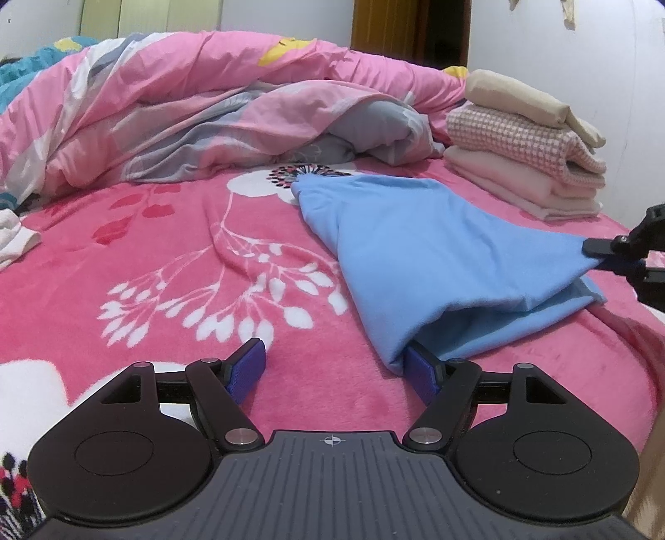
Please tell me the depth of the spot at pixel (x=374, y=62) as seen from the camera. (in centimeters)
Around 58.0 centimeters.

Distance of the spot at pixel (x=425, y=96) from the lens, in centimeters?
That's 63.1 centimeters.

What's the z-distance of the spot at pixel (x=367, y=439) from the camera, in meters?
It's about 0.062 meters away.

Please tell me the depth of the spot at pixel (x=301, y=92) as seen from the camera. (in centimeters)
45.5 centimeters.

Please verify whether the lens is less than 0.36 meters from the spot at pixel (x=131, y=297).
yes

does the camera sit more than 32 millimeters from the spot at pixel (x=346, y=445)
yes

